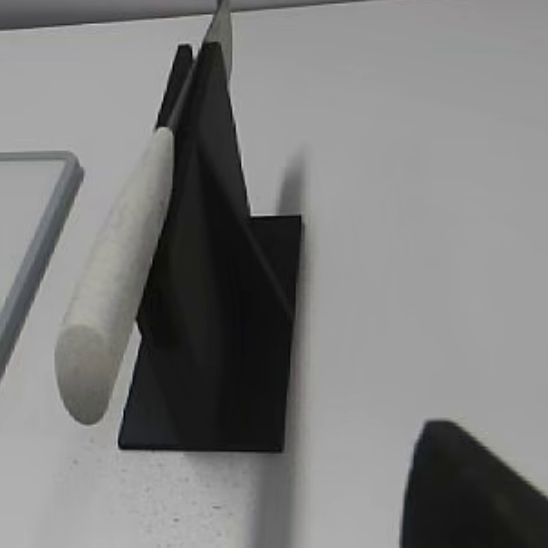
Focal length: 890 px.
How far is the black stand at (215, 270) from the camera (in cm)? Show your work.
Real size ≈ 16.8 cm
Opposite edges: (200, 448), (230, 110)
Apparent size = √((230 - 200)² + (448 - 110)²) = 339 px
Depth = focal length · real size / apparent size = 890 · 16.8 / 339 = 44.1 cm
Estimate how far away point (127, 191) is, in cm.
32.2
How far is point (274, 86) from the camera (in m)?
0.606
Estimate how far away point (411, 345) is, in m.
0.436
